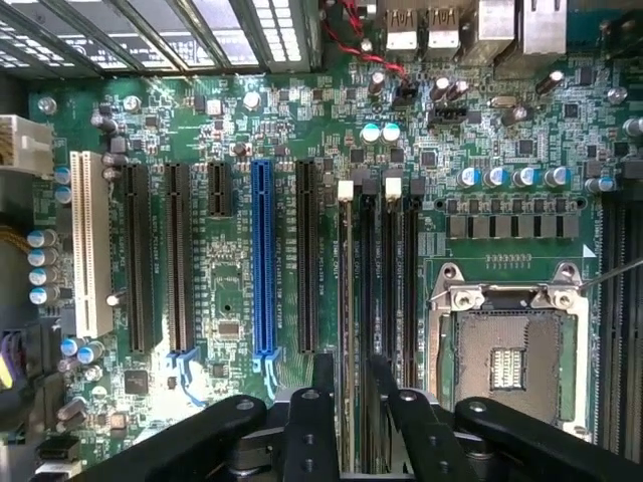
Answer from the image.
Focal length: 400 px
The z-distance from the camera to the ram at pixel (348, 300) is 7.4 inches.
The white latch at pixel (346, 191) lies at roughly 6.7 inches from the camera.
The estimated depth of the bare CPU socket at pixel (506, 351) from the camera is 7.4 inches.
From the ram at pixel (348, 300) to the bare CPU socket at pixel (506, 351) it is 3.1 inches.
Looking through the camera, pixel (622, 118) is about 7.2 inches away.
